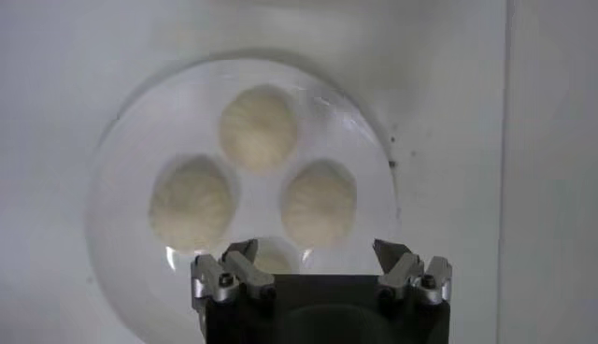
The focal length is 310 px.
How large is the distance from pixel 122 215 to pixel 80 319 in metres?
0.117

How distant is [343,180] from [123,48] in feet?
0.876

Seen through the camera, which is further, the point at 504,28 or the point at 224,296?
the point at 504,28

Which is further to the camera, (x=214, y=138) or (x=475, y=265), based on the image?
(x=475, y=265)

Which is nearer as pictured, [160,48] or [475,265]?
[160,48]

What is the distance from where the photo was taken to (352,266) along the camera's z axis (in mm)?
345

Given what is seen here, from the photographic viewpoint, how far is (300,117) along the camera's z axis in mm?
326

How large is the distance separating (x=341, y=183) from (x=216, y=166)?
136 millimetres

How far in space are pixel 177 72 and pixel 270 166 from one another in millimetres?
136

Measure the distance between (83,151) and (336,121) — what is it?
261 mm

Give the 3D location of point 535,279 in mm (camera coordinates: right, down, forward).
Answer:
(292, 132, 380)

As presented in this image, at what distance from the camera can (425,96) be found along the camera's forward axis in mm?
358

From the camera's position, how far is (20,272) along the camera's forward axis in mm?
300

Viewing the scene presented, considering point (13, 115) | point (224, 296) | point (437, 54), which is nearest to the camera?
point (224, 296)

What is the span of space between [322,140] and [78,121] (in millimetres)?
250

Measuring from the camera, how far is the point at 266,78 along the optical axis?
0.314 metres

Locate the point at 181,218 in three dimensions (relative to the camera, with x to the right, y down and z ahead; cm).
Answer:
(-12.5, 4.6, 31.5)

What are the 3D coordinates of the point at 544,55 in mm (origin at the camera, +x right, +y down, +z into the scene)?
(295, -143, 369)

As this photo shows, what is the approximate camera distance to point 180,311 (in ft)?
1.020

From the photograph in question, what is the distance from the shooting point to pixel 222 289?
0.142 meters

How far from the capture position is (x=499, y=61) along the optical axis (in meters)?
0.372

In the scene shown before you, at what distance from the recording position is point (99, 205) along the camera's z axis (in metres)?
0.293

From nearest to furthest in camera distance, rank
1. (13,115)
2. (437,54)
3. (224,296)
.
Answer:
1. (224,296)
2. (13,115)
3. (437,54)
